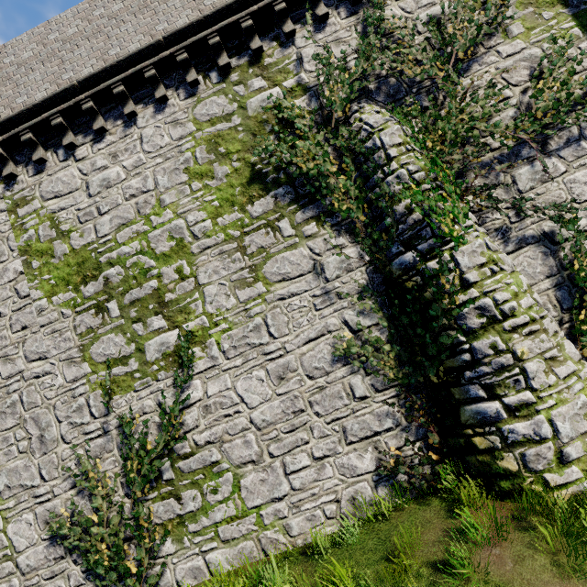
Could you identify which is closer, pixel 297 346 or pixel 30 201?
pixel 297 346

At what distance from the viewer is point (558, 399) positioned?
5227mm

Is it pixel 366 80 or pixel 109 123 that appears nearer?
pixel 366 80

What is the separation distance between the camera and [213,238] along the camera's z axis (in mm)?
7691

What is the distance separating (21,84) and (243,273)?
28.3ft

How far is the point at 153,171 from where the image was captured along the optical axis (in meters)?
8.16

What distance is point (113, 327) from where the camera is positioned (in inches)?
303

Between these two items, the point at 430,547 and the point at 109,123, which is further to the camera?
the point at 109,123

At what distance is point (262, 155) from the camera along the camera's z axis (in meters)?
7.84

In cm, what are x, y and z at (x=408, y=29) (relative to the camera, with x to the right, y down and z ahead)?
(307, -704, 783)

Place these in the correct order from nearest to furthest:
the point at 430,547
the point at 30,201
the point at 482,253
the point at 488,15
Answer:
the point at 430,547 < the point at 482,253 < the point at 488,15 < the point at 30,201

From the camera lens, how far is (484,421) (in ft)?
18.5

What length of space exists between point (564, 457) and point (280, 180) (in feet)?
26.3

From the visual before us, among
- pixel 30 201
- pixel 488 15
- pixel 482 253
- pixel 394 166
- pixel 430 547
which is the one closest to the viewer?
pixel 430 547

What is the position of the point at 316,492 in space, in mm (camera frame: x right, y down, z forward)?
(526, 4466, 6602)

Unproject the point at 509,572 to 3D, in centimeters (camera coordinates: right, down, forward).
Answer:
(305, 394, 414)

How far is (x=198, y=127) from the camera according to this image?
8172 mm

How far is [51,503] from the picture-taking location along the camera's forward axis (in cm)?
726

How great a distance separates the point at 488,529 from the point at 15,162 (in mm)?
14362

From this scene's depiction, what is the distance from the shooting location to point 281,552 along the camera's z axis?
257 inches

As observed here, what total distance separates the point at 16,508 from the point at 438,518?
9900 mm

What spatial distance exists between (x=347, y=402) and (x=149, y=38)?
1099 centimetres

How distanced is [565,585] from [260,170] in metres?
9.24
